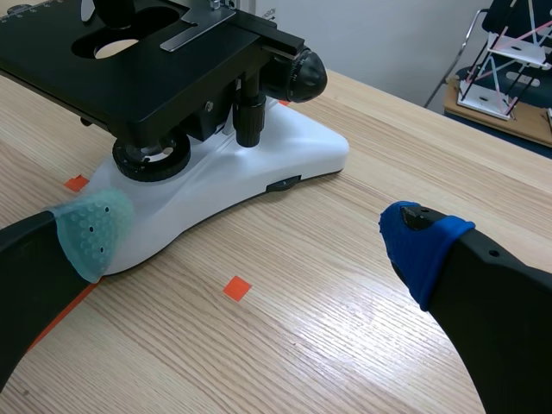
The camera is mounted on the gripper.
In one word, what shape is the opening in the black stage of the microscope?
Round
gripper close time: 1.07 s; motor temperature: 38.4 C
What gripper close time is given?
The gripper close time is 1.07 s.
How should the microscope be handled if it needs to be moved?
Support it firmly by its sturdy base and frame rather than pulling on the stage or the knobs.
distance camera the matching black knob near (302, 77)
Approximately 27.9 cm.
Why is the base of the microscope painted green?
It's white, not green.
